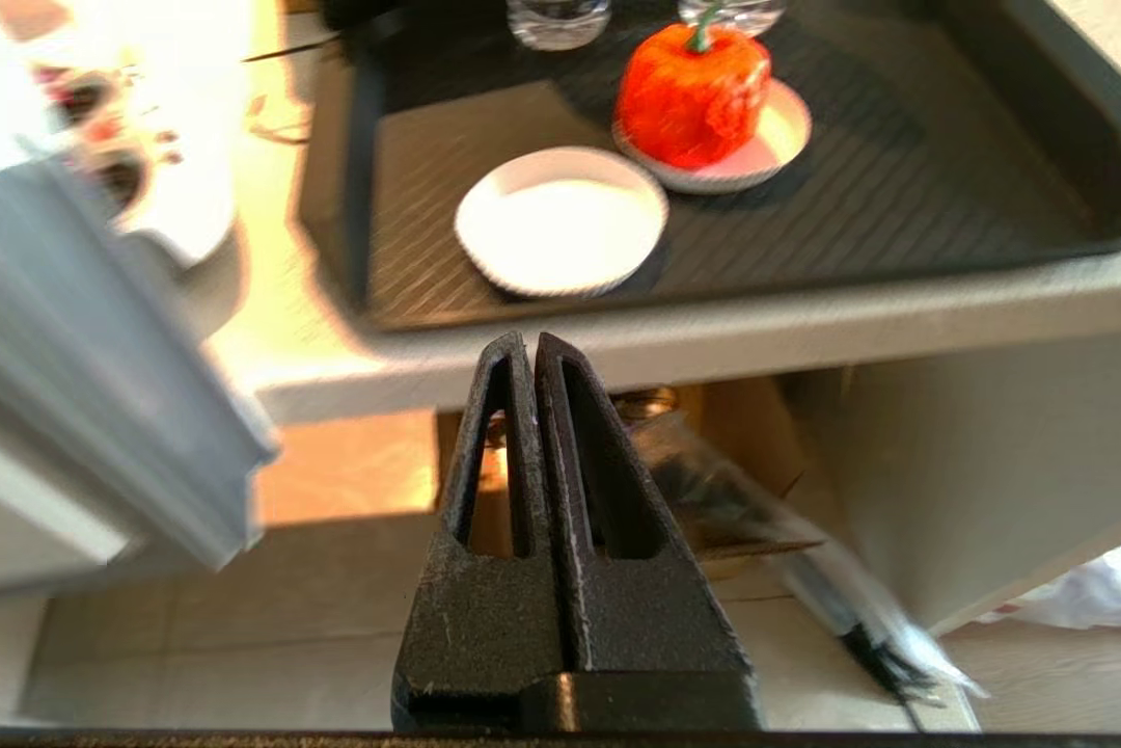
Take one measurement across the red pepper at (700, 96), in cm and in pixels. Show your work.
Physical size ≈ 7.9 cm
Endpoints: (625, 73), (759, 114)
Size in pixels = √((759 − 625)² + (114 − 73)²) = 140 px
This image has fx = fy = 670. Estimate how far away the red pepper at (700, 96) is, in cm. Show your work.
Depth = focal length × physical size ÷ size in pixels = 670 × 7.9 ÷ 140 = 37.8 cm
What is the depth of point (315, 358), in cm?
34.9
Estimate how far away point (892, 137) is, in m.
0.40
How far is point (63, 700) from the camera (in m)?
1.04
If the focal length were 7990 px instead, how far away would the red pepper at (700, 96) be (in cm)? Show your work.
Depth = focal length × physical size ÷ size in pixels = 7990 × 7.9 ÷ 140 = 450.9 cm
